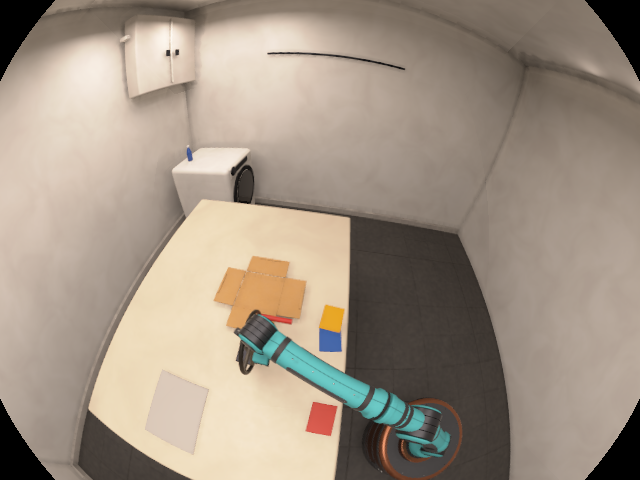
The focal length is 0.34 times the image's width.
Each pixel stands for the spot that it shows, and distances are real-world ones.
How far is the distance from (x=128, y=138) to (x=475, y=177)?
3.96 m

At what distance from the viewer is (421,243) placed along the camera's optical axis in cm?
263.8

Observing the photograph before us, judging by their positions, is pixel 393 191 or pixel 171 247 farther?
pixel 393 191

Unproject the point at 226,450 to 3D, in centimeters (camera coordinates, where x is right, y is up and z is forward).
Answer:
(-35.5, -79.9, 47.9)

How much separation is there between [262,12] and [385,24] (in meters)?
1.23

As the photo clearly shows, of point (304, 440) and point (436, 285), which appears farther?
point (436, 285)

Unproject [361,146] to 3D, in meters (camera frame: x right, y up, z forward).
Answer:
(0.470, 1.060, 2.255)

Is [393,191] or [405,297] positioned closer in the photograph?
[405,297]

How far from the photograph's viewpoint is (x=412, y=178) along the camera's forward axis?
2436 millimetres

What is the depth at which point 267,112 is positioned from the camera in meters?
2.06

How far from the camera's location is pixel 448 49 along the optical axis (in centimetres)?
128.8

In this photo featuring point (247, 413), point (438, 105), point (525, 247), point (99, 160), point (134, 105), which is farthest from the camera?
point (438, 105)

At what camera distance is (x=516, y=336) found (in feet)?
4.47

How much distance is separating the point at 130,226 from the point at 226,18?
7.913 feet

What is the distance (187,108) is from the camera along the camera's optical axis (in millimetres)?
2000

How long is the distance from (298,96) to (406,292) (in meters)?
2.35

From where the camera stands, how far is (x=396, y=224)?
2867 millimetres

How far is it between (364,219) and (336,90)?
1680mm

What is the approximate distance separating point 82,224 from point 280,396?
192.7 cm

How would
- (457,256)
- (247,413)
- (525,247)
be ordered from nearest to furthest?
(247,413)
(525,247)
(457,256)

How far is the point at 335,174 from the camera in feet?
8.35

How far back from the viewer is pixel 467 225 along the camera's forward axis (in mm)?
2640

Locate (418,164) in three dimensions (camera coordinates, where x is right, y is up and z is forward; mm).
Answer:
(1183, 907, 2294)
